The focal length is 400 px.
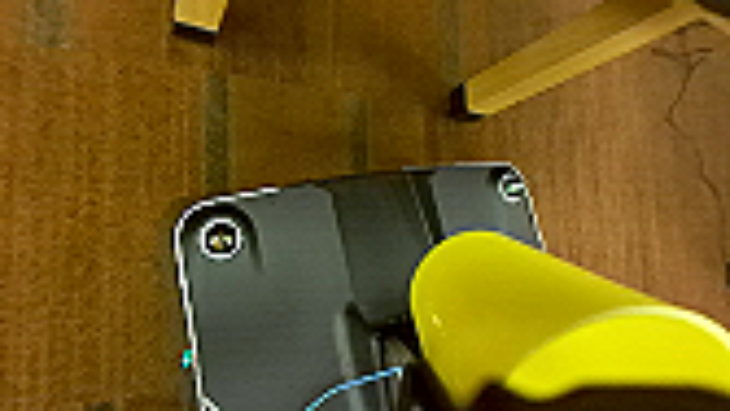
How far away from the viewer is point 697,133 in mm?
1683

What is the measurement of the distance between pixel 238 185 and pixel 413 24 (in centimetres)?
64.2

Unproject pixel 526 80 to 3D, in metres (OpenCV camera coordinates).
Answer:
(0.354, -0.273, 0.871)

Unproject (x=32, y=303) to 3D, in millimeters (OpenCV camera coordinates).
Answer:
(-552, 164, 654)

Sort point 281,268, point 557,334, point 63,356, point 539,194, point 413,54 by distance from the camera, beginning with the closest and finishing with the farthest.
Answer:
point 557,334 < point 281,268 < point 63,356 < point 413,54 < point 539,194

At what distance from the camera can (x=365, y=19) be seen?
1.00 m

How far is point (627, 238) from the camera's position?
4.592ft

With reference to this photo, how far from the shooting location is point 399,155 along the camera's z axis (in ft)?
3.31

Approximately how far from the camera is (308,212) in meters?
0.60

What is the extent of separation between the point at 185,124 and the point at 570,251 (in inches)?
45.61

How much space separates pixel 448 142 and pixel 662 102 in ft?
3.59

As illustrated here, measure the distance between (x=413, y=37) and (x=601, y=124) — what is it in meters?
0.79

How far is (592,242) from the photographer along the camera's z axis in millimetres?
1317

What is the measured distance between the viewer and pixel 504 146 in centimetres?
117.6

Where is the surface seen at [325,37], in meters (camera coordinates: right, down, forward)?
(-0.094, -0.401, 0.944)

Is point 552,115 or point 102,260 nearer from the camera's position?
point 102,260

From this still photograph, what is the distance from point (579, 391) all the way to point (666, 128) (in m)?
1.89

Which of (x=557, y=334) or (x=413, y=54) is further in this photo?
(x=413, y=54)

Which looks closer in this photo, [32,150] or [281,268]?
[281,268]

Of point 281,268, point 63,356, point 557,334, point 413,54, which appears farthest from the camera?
point 413,54

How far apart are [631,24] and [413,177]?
46.1 cm

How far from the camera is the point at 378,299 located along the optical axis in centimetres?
64.4

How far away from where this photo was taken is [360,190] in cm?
67.7
